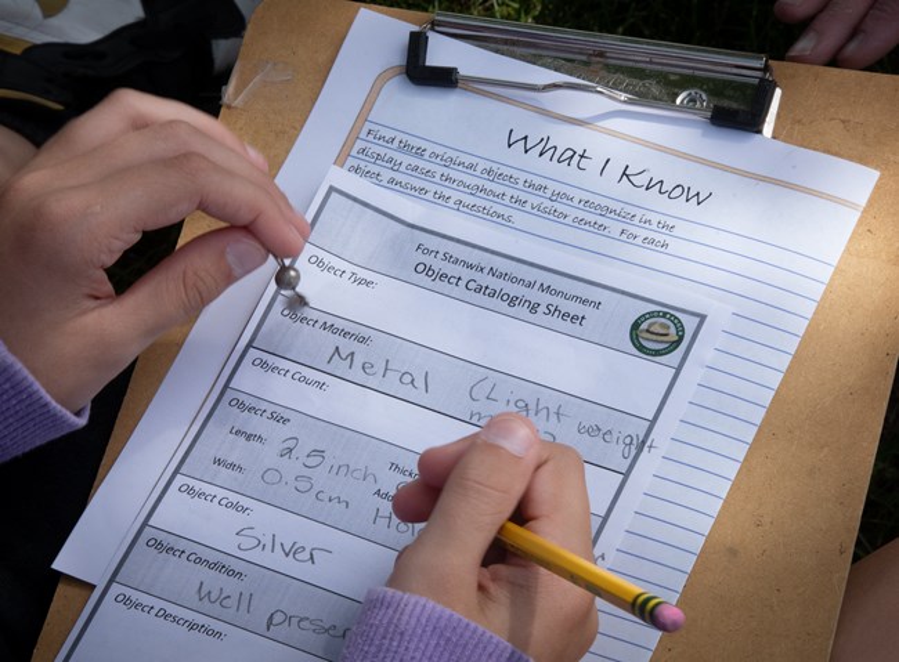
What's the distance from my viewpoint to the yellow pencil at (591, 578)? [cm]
Its depth is about 47.3 centimeters.
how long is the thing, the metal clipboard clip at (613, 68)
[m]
Best guess, 0.152 meters.
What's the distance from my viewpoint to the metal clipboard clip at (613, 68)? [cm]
I'd say 59.4 centimeters.
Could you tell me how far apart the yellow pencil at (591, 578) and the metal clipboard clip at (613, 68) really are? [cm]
22.8 centimeters or so.
